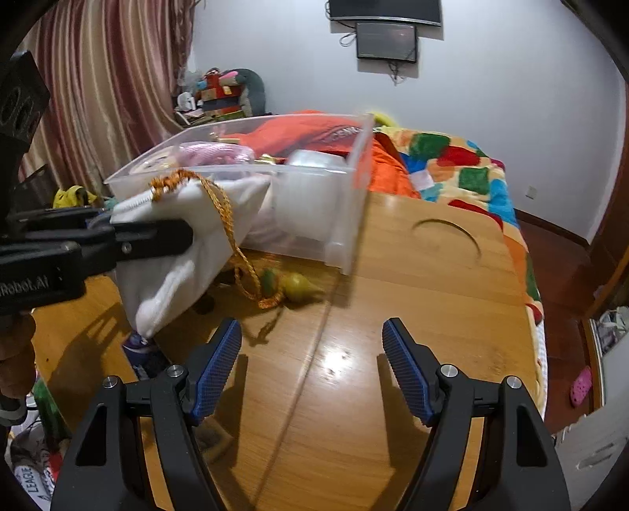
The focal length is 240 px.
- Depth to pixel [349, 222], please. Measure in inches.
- roughly 5.6 in
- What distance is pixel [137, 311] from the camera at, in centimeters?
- roughly 9.9 cm
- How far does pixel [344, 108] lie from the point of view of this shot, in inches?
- roughly 58.7 in
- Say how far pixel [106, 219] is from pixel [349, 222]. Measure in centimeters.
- roughly 13.7 cm
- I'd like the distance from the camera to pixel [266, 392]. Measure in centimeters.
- roughly 11.5 cm
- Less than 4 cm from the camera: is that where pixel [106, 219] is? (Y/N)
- N
